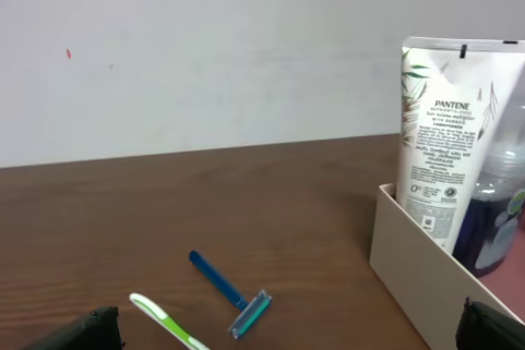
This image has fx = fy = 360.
Prompt: If you kept only the pixel columns with index above width / 2, would the white Pantene tube still be visible?
Response: yes

Prompt: If you had to nudge the white Pantene tube out of the gripper's reach, which direction, left or right, in the camera frame would you nudge it?
Response: right

